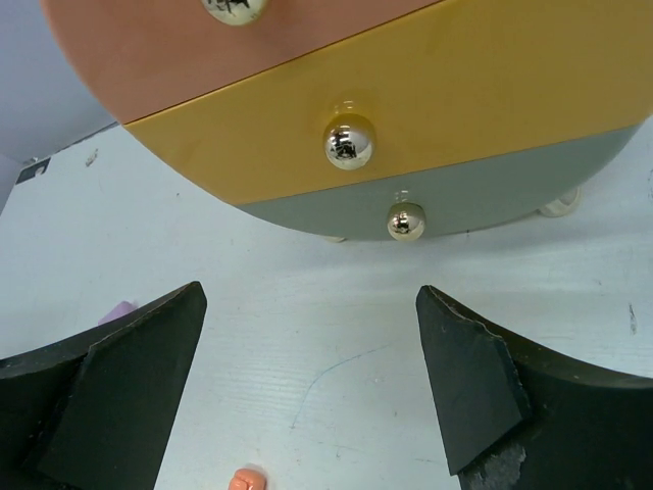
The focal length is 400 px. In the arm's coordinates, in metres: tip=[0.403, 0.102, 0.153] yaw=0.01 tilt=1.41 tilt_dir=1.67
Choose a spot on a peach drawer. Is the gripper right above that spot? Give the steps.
Peach drawer: at (148, 56)
Spot straight below the gripper: (426, 366)
Offset right in the image ≈ -0.033 m
Offset up in the image ≈ 0.081 m
Image right, in the arm's axes = (cos(yaw), sin(yaw)) = (cos(0.01), sin(0.01)) = (1.000, 0.010)
Image up, in the arm's axes = (-sin(yaw), cos(yaw)) = (-0.010, 1.000)
Move = offset right × image right + offset up × image up = -0.033 × (1.000, 0.010) + 0.081 × (-0.010, 1.000) = (-0.034, 0.081) m
Goal = tip + move = (0.403, 0.102) + (-0.034, 0.081) = (0.369, 0.183) m
Distance to move = √((-0.034)² + 0.081²) = 0.088 m
Lined up (within 0.02 m)? 0.088 ≥ 0.02, so no
